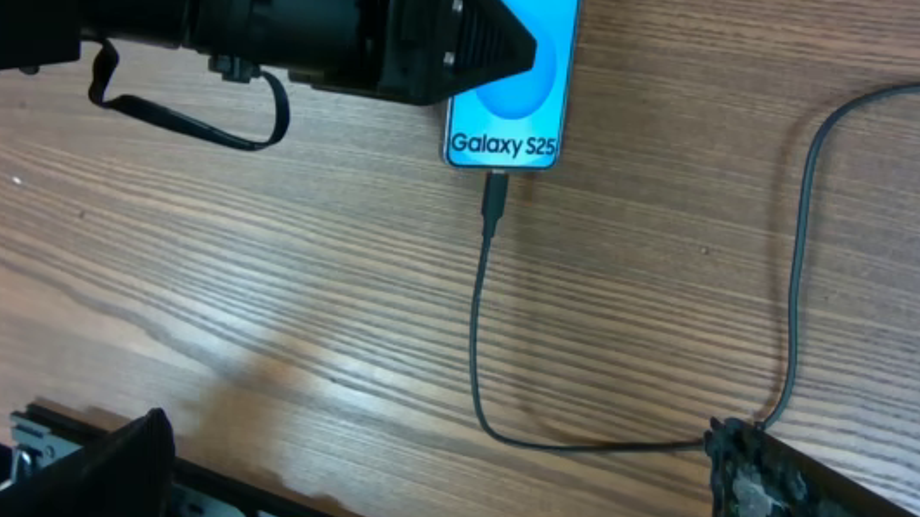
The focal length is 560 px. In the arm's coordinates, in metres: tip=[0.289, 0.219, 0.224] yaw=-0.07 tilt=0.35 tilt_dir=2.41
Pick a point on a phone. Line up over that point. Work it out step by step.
Phone: pixel (505, 125)
Where the gripper would land: (562, 217)
Error right in the picture ~ -0.030 m
Error up in the picture ~ 0.050 m
Picture right, in the arm's axes = (cos(yaw), sin(yaw)) = (cos(-0.07), sin(-0.07)) = (0.998, -0.070)
Picture up, in the arm's axes = (-sin(yaw), cos(yaw)) = (0.070, 0.998)
Move = error right * picture right + error up * picture up = -0.030 * (0.998, -0.070) + 0.050 * (0.070, 0.998) = (-0.026, 0.052) m
Goal = tip + move = (0.289, 0.219) + (-0.026, 0.052) = (0.263, 0.271) m
Length of the move = sqrt((-0.026)**2 + 0.052**2) = 0.058 m
Lined up to begin with (within 0.02 m)? 0.058 >= 0.02, so no
